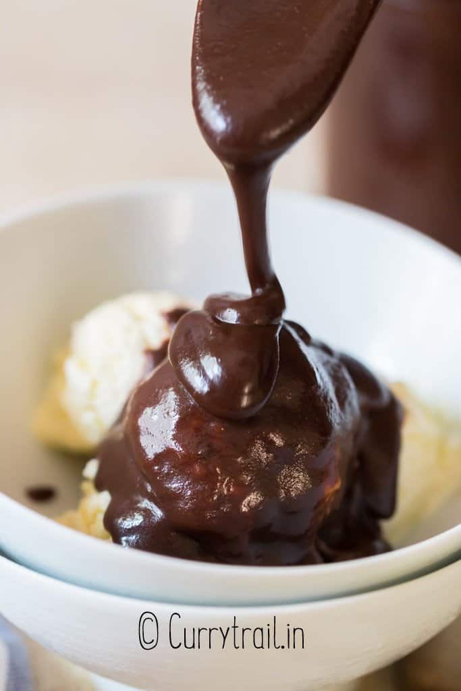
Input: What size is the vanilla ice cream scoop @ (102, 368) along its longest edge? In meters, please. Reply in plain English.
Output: Roughly 0.050 m at its longest.
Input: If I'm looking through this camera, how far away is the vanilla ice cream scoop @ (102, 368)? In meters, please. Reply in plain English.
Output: 0.329 m from the camera.
